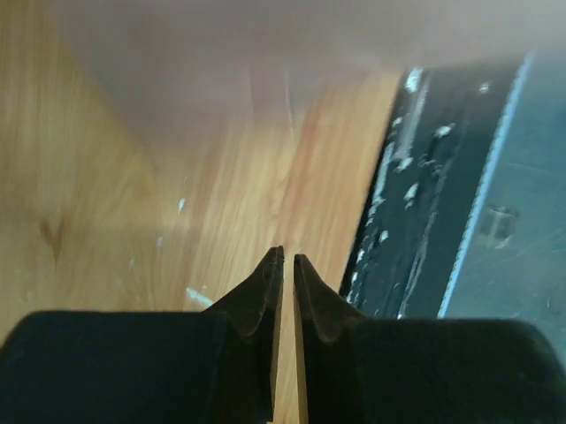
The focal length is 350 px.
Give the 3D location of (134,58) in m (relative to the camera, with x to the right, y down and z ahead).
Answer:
(-0.081, -0.083, 0.181)

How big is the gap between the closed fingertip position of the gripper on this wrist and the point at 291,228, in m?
0.10

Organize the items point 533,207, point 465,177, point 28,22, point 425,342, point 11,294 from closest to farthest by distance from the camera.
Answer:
point 425,342 → point 28,22 → point 11,294 → point 465,177 → point 533,207

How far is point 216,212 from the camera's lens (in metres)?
0.22

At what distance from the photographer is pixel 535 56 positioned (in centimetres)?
30.5

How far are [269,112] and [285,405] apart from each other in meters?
0.24

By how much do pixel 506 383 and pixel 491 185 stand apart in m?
0.35

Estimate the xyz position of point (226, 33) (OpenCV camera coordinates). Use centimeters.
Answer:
(-3.5, -10.4, 19.6)

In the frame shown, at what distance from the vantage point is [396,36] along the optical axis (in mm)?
242

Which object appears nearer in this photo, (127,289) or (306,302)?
(306,302)

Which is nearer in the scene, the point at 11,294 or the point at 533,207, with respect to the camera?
the point at 11,294

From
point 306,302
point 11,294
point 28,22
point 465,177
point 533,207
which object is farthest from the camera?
point 533,207

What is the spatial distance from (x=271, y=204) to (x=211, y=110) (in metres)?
0.07

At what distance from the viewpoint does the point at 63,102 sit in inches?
6.82

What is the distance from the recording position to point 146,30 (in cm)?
17.9

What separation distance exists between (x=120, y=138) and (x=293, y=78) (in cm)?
11.0

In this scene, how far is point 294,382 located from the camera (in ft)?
0.97

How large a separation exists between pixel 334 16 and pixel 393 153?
0.11m

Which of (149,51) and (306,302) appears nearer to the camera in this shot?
(306,302)

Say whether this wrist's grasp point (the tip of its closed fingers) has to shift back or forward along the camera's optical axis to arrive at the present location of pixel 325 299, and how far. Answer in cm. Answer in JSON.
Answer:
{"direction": "back", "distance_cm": 5.8}

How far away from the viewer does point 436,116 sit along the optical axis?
0.908 feet

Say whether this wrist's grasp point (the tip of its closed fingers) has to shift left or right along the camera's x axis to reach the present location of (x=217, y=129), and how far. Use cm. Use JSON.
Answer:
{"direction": "left", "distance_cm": 4.2}

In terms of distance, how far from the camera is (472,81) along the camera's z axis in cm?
28.2

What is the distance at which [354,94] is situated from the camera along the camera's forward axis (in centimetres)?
24.1

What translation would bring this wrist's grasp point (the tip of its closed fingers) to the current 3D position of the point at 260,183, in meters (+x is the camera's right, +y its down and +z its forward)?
(-0.018, -0.040, 0.081)

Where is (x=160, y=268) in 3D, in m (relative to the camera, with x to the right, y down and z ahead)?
(-0.081, 0.034, 0.218)

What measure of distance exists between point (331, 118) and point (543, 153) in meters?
0.25
